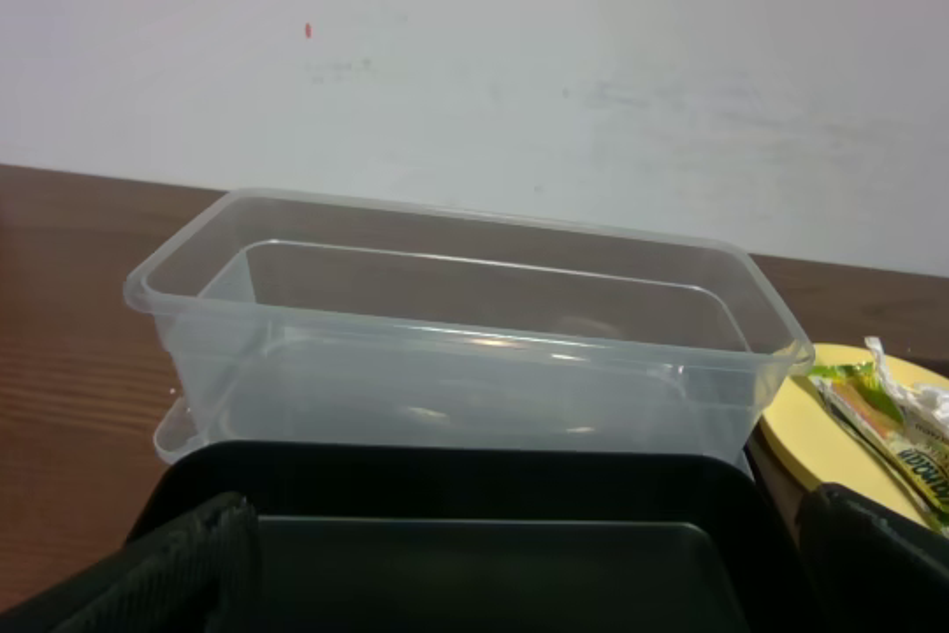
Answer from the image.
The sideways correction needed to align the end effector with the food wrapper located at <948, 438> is twenty-five centimetres right.
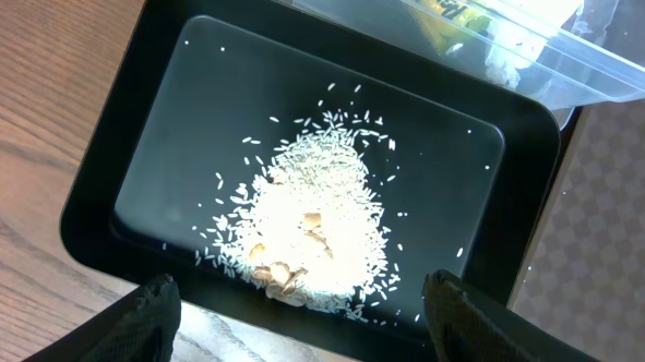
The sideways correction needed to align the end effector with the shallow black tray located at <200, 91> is seven centimetres left.
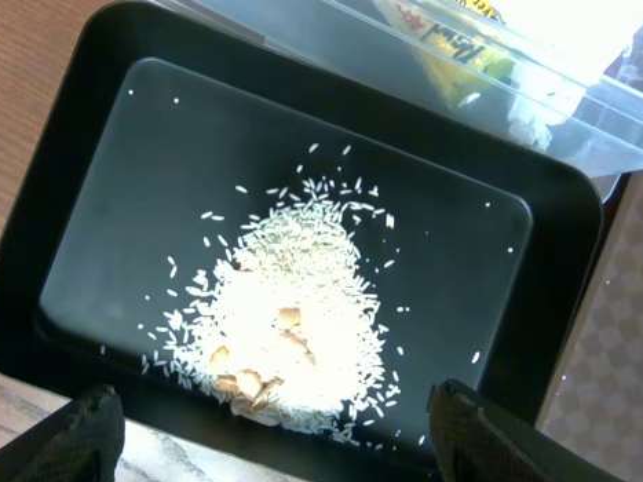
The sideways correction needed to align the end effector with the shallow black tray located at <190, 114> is four centimetres left.
